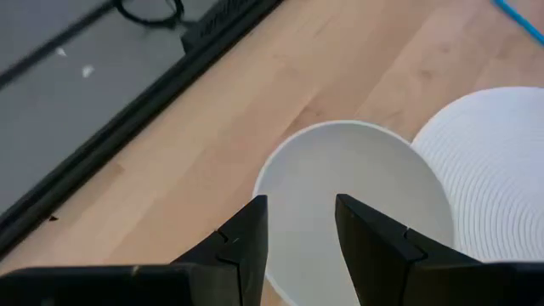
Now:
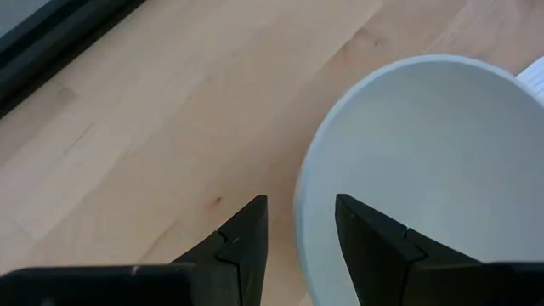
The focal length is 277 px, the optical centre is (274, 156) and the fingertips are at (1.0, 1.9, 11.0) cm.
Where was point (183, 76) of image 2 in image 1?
[191, 149]
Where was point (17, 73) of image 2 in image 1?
[93, 160]
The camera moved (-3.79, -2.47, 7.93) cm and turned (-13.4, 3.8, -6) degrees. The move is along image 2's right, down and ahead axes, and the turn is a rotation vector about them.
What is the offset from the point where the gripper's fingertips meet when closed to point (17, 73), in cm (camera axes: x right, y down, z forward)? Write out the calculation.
Same point in image 1: (93, 160)
Lens distortion: small
Corrected for the turn = (93, 160) rotated by (13.4, -3.8, 6) degrees = (63, 71)
Disparity in x = 63 - 17 = 46 px
Pixels from centre = 63 - 274 = -211 px
Depth = (focal length * move right - pixels from centre * move ahead) / disparity = (277 * (-3.79) - (-211) * 7.93) / 46 = (-1049.83 - (-1673.23)) / 46 = 623.4 / 46 = 13.6 cm
Right of the camera: about -12.8 cm
Down from the camera: about -4.1 cm
From the fingertips = (right, down, depth) - fingertips = (-12.8, -4.1, 13.6) - (1.0, 1.9, 11.0) = (-13.8, -6.0, 2.6) cm
Between the fingers? no
